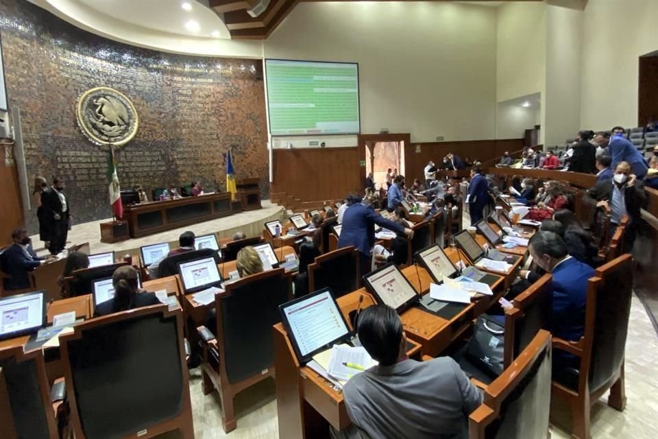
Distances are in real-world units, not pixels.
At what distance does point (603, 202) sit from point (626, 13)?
890 centimetres

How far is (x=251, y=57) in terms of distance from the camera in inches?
473

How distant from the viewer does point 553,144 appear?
39.8 ft

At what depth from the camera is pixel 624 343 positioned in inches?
86.3

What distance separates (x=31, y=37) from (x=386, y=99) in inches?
407

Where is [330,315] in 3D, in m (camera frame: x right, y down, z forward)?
(0.01, 0.53, 2.02)

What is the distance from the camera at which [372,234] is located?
14.3ft

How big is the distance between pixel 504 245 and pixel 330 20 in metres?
11.5

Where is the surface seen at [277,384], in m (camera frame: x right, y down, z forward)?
(-0.28, 0.91, 2.02)

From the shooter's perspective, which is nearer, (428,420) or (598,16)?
(428,420)

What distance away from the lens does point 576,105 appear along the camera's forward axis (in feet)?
40.1

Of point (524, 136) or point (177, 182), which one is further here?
point (524, 136)

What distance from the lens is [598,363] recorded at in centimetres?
203

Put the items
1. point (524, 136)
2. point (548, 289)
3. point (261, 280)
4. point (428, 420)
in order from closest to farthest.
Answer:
1. point (428, 420)
2. point (548, 289)
3. point (261, 280)
4. point (524, 136)

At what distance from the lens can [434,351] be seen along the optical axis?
2057mm

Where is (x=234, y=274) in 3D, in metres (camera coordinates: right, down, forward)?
(-0.91, 0.53, 3.53)

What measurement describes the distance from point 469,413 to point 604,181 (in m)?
4.45

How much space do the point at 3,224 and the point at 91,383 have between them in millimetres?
6426

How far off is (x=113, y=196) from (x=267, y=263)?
540 centimetres

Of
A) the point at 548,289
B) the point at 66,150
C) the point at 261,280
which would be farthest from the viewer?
the point at 66,150

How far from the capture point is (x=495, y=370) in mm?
2023

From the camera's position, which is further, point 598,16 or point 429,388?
point 598,16

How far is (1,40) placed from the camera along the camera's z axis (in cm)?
669
